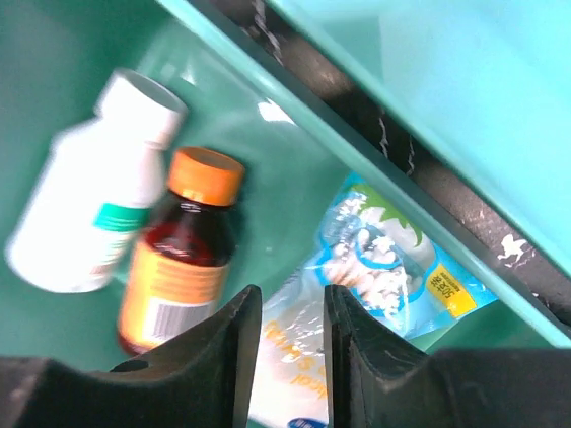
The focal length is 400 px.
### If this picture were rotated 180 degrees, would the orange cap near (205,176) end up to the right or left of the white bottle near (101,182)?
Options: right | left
left

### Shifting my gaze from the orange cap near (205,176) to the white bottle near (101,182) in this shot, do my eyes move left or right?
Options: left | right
left

